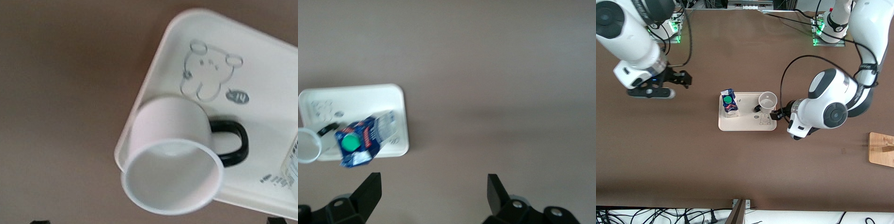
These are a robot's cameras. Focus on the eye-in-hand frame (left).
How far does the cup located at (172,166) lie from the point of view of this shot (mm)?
434 mm
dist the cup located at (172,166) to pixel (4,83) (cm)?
20.5 cm
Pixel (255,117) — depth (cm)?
41.0 cm
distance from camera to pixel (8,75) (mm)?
386 mm
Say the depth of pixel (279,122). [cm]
41.4 cm
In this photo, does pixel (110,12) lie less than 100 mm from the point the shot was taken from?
no
